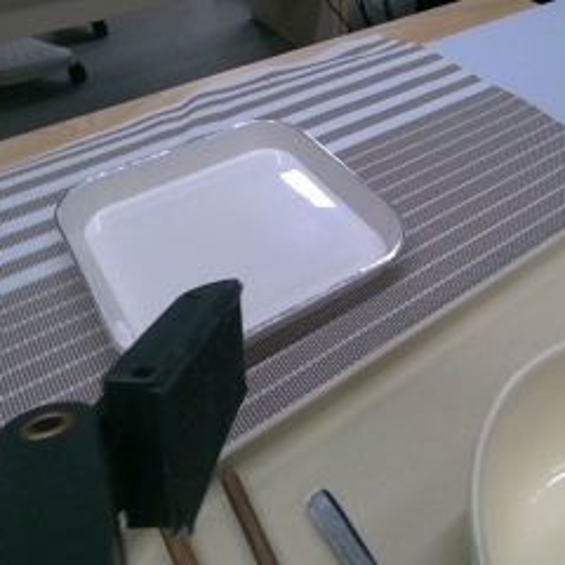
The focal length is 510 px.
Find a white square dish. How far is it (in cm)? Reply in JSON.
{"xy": [246, 205], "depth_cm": 37.4}
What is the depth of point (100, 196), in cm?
39.4
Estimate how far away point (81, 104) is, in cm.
130.7
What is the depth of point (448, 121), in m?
0.37
